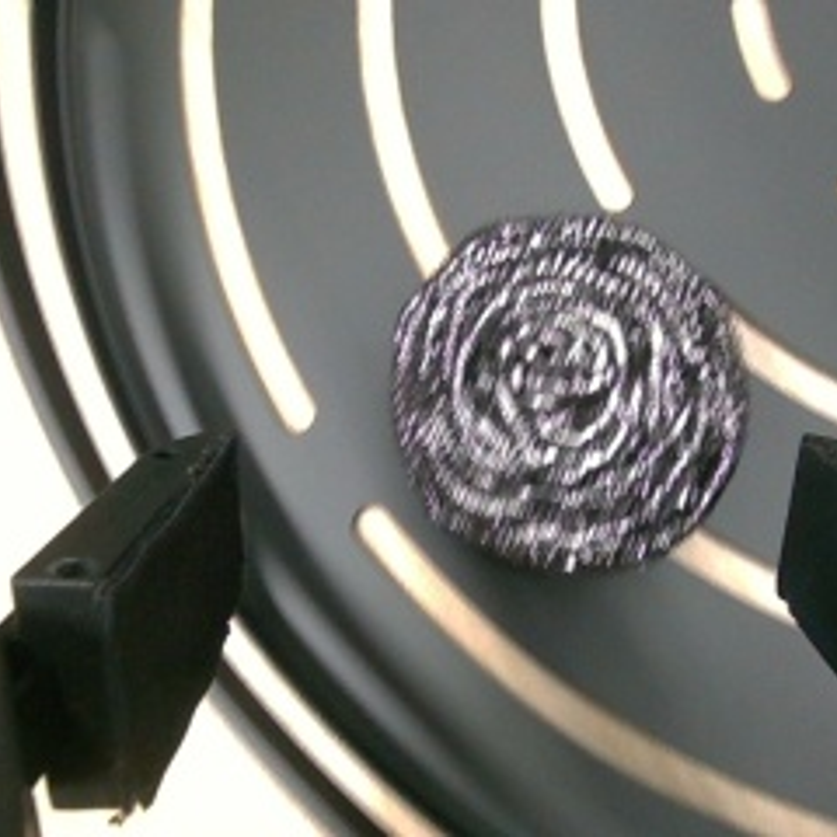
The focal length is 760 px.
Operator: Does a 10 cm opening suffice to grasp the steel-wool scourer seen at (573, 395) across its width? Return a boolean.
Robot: true
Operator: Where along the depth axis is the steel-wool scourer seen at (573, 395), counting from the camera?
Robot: 0.118 m
